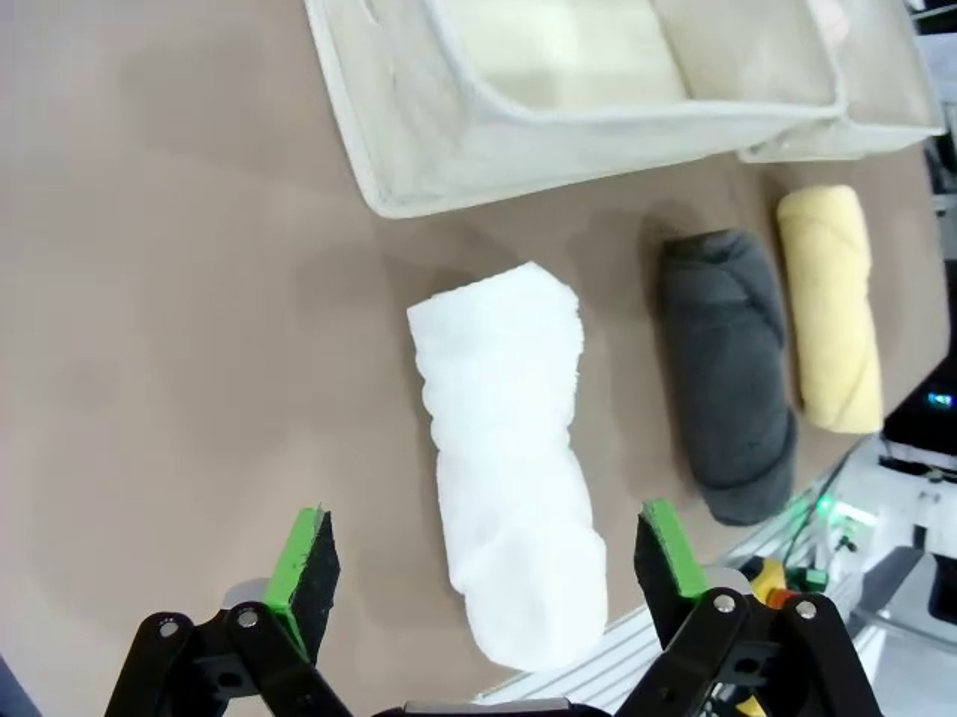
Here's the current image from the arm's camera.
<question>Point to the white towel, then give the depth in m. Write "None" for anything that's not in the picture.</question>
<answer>501,448, 0.249 m</answer>
